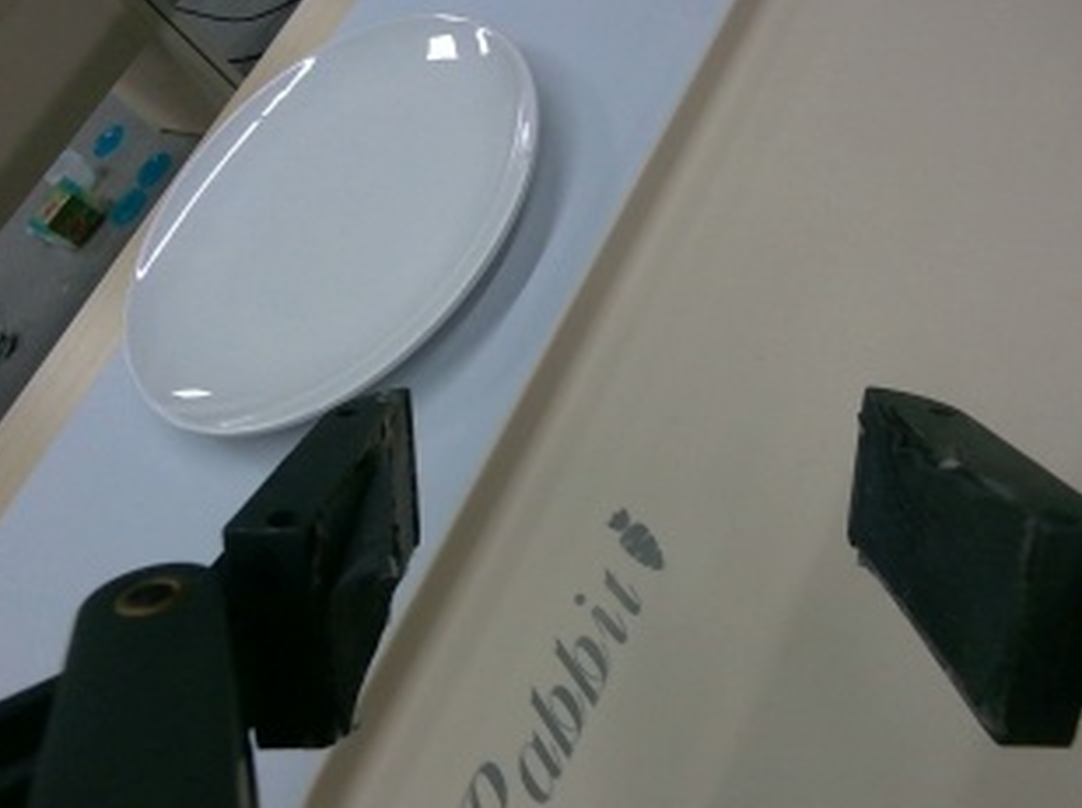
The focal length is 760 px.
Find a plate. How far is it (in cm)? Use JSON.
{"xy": [323, 215], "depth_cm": 32.6}
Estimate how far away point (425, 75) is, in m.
0.33
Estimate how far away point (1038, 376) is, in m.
0.18
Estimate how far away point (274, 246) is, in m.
0.33
